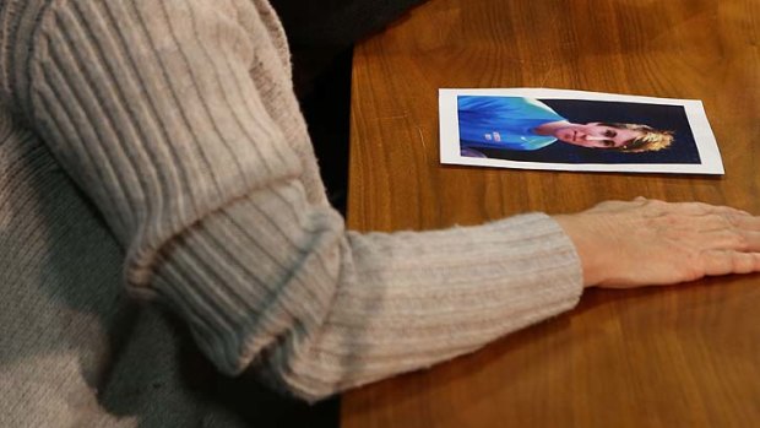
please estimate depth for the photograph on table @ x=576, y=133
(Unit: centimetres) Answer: 122.0 cm, roughly.
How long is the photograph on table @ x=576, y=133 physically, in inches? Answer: I'd put the photograph on table @ x=576, y=133 at 9.6 in.
